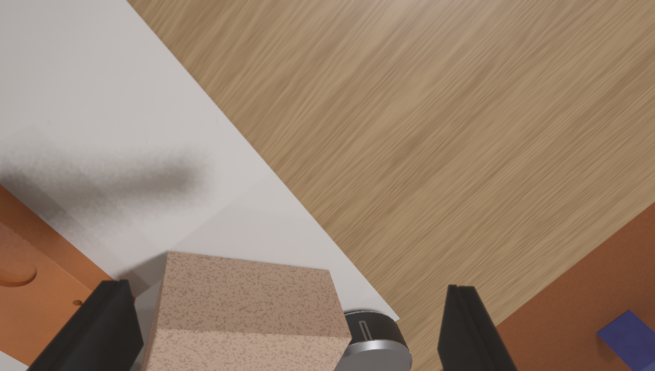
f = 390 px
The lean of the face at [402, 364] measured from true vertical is 90°.
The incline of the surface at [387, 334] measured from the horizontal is 90°.
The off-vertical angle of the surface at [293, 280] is 0°.
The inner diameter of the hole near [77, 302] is 0.5 centimetres.
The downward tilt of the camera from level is 55°.
